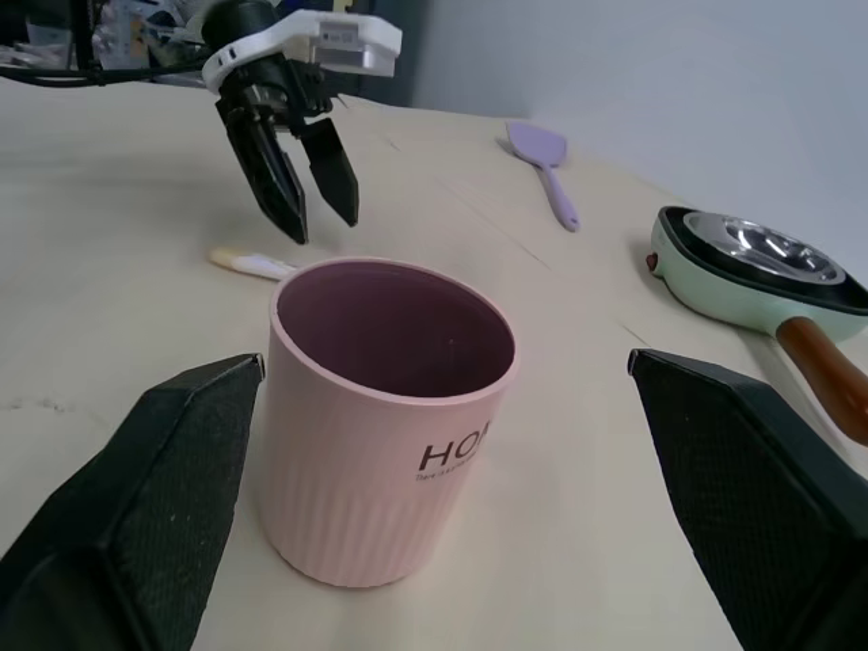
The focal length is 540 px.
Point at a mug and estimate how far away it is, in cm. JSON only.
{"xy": [387, 422], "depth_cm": 14.8}
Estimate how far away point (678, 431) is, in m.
0.085
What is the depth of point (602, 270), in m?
0.487
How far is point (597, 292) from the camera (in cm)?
45.0
